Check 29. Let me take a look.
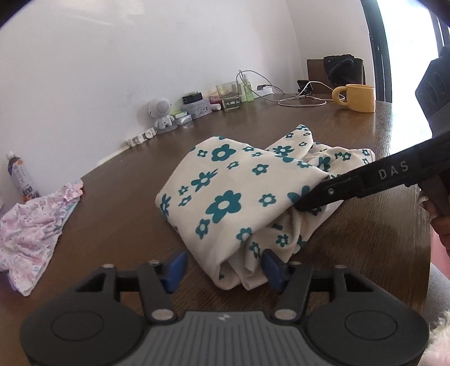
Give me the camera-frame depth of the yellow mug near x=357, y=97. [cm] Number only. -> 45.8
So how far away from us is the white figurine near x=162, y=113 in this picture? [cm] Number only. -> 66.6
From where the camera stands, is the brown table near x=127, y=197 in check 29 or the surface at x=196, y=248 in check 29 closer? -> surface at x=196, y=248 in check 29
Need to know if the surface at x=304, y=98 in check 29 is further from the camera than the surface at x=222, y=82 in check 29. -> no
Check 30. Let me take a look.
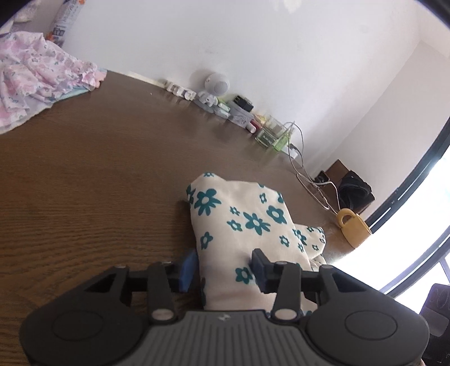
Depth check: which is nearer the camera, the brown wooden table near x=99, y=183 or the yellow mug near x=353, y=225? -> brown wooden table
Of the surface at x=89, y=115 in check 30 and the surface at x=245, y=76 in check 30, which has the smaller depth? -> surface at x=89, y=115 in check 30
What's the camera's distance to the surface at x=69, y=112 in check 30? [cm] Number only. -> 21.0
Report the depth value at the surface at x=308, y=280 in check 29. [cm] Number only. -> 8.0
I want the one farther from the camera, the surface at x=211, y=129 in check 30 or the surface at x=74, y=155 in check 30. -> surface at x=211, y=129 in check 30
